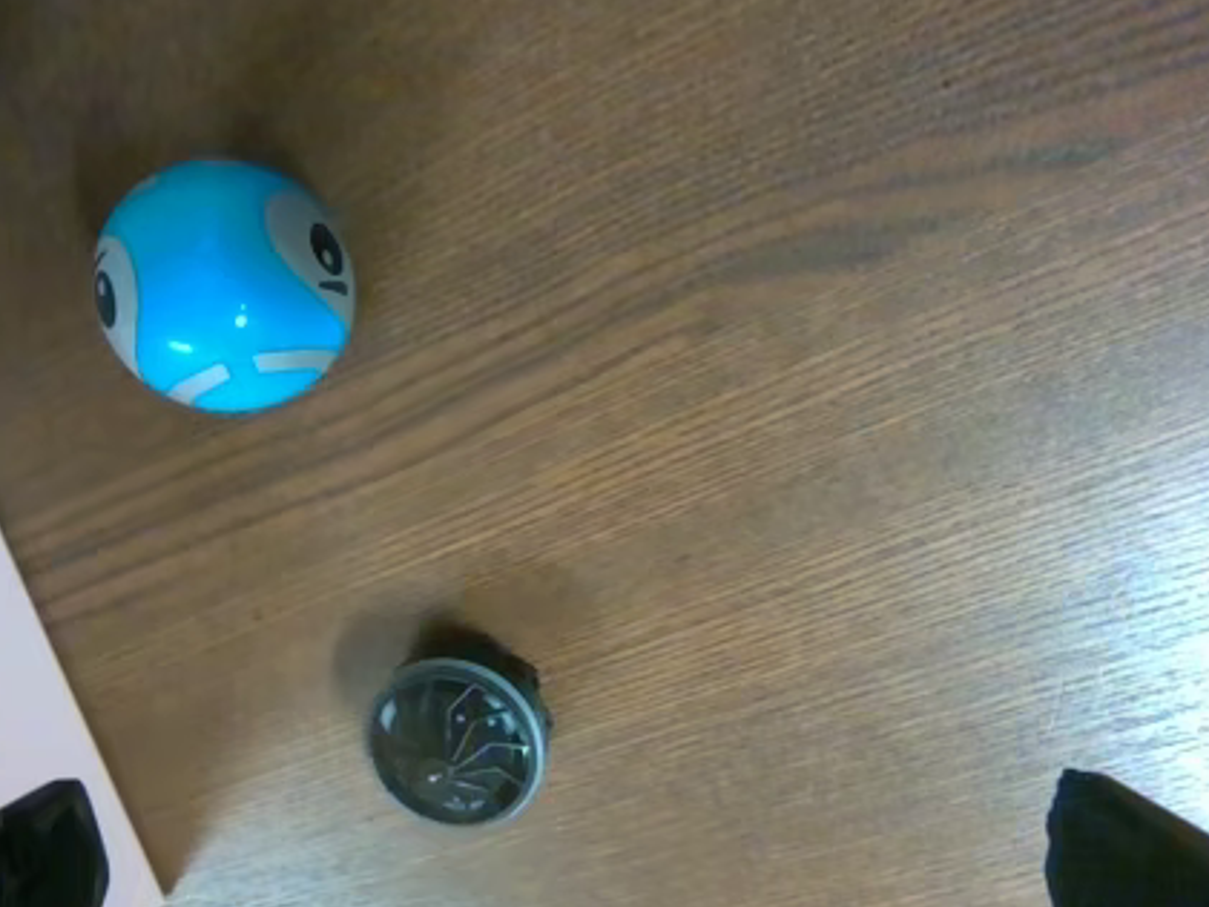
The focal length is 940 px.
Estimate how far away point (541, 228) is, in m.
0.245
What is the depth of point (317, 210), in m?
0.227
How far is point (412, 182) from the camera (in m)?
0.248
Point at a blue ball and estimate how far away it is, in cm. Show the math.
Pixel: (222, 282)
Endpoints: (96, 287), (354, 287)
Size in the image = 354 - 96 = 258 px
True size ≈ 5.8 cm
Distance = focal length * true size / size in the image = 940 * 5.8 / 258 = 21.1 cm
